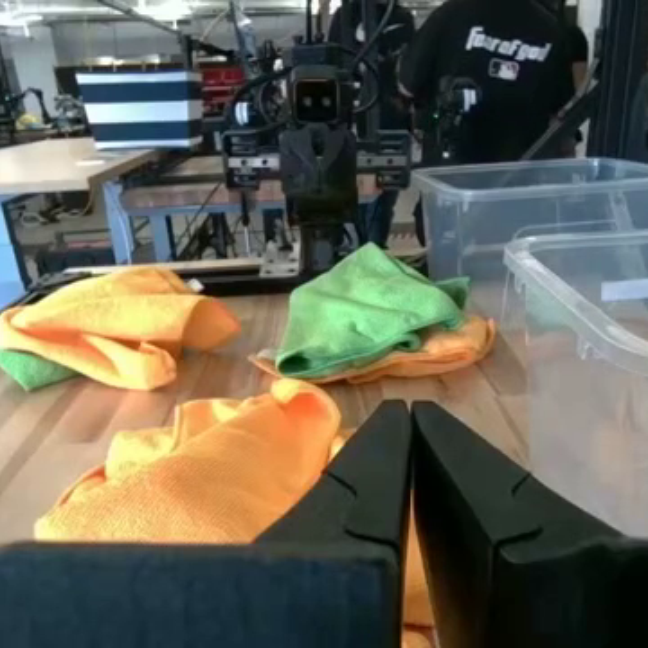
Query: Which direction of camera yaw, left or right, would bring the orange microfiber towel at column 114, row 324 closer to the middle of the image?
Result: left
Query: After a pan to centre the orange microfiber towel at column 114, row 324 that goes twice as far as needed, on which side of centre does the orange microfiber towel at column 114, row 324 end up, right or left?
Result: right
